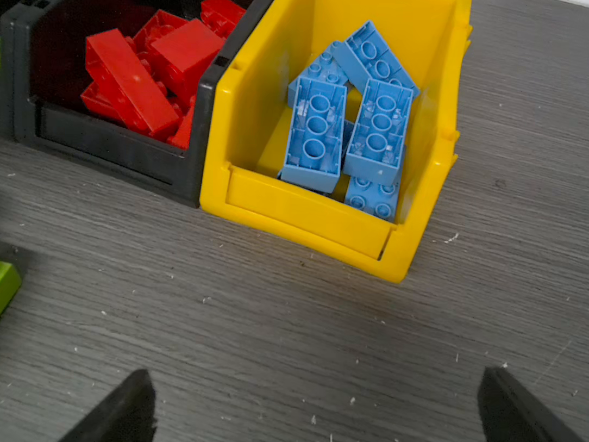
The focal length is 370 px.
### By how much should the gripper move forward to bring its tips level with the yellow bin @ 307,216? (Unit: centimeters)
Roughly 10.6 centimeters.

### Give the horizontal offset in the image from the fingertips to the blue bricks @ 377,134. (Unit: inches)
My estimate is 1.5 inches right.

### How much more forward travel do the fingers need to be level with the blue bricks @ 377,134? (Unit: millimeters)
It's 153 millimeters.

